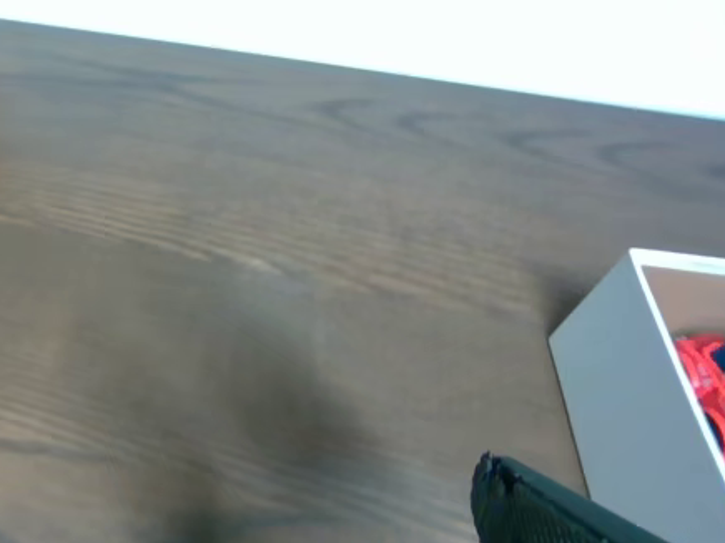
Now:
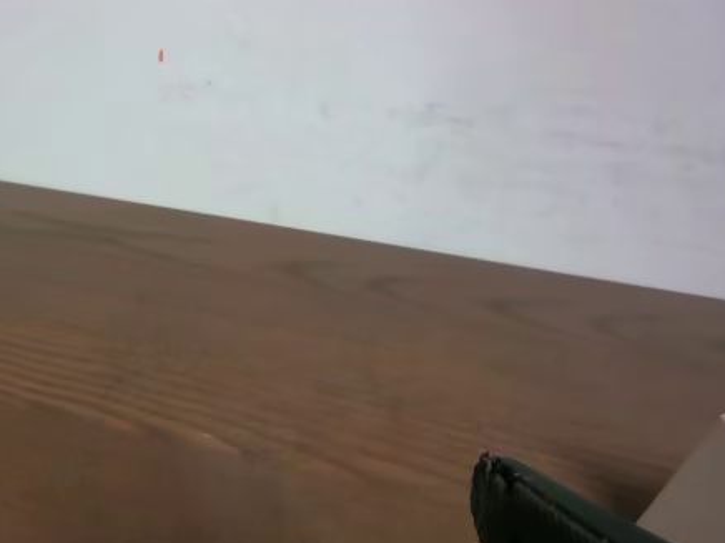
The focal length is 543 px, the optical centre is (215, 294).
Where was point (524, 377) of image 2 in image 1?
[520, 207]
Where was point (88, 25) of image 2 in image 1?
out of view
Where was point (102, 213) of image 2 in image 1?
[153, 57]
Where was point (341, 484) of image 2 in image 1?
[357, 294]
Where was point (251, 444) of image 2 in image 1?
[292, 266]
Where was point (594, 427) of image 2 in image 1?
[567, 248]
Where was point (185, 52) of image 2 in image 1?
out of view
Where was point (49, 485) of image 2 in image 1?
[150, 299]
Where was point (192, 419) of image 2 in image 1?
[247, 249]
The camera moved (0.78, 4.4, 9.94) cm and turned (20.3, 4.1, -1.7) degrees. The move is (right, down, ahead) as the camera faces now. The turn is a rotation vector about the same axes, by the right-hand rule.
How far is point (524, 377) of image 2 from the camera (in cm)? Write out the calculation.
Same point in image 1: (520, 207)
Lens distortion: small
Without the rotation = (520, 207) rotated by (-20.3, -4.1, 1.7) degrees = (473, 410)
Disparity in x = 473 - 524 = -51 px
Pixels from centre = 473 - 215 = 258 px
Depth = (focal length * move right - pixels from centre * move ahead) / disparity = (543 * 0.78 - 258 * 9.94) / (-51) = (423.54 - 2564.52) / (-51) = -2140.98 / (-51) = 42.0 cm
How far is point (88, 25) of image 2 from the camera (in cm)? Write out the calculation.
Same point in image 1: out of view, so can't triangulate
Estimated depth ~ 54.9 cm
